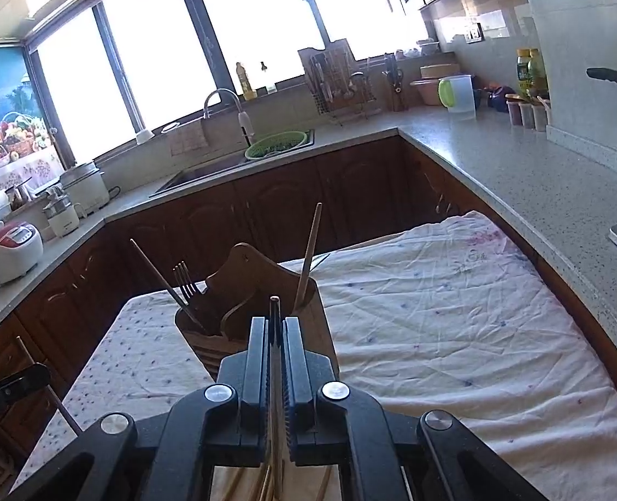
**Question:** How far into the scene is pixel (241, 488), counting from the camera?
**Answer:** 27.5 cm.

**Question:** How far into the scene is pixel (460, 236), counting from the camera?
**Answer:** 55.2 cm.

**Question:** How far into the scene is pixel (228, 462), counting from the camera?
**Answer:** 6.6 cm.

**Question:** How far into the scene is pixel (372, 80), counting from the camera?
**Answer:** 150.0 cm.

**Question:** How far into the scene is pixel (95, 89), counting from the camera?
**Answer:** 179.0 cm.

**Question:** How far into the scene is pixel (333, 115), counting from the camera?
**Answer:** 158.3 cm.

